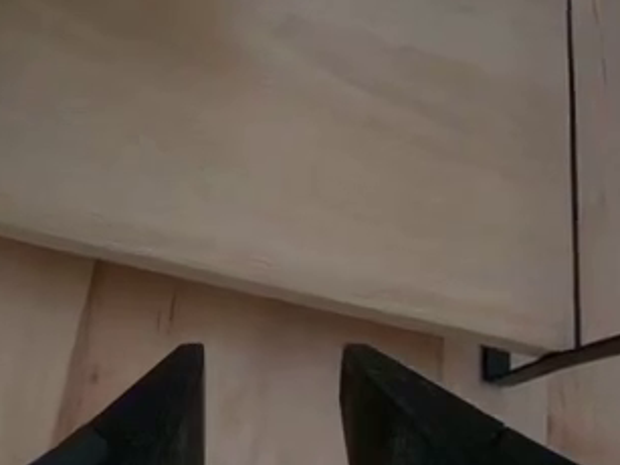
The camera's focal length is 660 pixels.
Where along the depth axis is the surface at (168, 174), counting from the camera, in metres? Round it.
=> Roughly 0.21 m from the viewpoint.
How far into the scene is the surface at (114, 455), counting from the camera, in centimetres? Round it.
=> Approximately 6 cm.
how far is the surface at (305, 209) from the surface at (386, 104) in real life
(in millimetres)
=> roughly 54 mm
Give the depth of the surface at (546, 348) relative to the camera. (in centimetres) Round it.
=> 23 cm.
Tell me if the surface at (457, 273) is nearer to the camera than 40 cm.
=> yes
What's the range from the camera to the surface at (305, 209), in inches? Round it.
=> Roughly 9 in.
